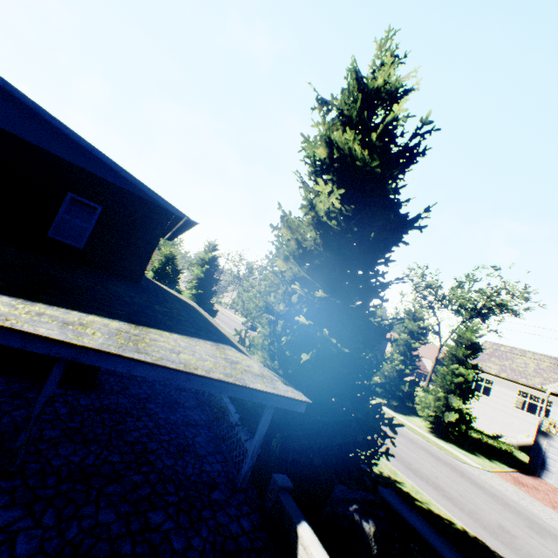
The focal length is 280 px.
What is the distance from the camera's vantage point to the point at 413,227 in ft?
29.8

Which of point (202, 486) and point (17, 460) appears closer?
point (17, 460)

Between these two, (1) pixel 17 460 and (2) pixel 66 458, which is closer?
(1) pixel 17 460

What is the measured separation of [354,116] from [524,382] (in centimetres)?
3443

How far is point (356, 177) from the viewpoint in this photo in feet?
28.5

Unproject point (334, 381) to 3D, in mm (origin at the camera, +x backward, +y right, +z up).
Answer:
(-10820, 2147, -3973)

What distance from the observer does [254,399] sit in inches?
280

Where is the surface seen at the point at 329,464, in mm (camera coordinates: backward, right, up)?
(-8156, 1466, -5416)

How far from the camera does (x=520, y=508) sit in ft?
48.9

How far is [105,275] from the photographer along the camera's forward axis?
31.2 ft

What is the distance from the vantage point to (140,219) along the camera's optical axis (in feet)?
33.6

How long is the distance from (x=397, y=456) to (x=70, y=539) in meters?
15.7

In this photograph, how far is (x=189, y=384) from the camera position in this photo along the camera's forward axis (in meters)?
6.39

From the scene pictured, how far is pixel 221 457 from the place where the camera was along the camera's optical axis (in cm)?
890

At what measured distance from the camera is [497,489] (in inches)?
653

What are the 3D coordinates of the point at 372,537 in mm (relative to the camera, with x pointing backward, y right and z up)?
(-7098, 2384, -6576)

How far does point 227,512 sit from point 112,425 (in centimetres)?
422

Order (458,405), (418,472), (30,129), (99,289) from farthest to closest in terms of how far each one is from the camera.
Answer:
(458,405) → (418,472) → (30,129) → (99,289)

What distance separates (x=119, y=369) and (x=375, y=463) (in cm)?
831

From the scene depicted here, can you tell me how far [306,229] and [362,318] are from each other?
391cm

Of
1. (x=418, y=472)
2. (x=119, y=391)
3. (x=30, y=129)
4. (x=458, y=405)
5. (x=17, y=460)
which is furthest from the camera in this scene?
(x=458, y=405)

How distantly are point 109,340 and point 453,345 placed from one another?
1171 inches
